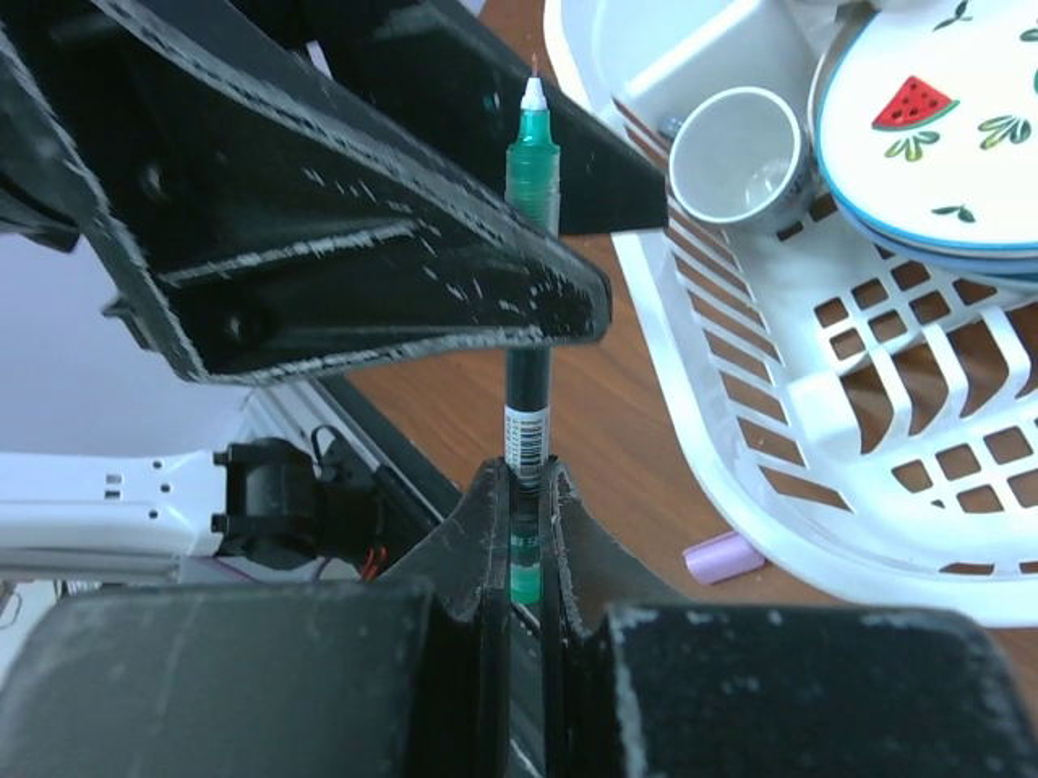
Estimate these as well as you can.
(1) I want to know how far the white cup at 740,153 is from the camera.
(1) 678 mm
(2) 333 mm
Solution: 2
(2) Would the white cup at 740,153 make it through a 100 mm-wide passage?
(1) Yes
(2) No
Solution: 1
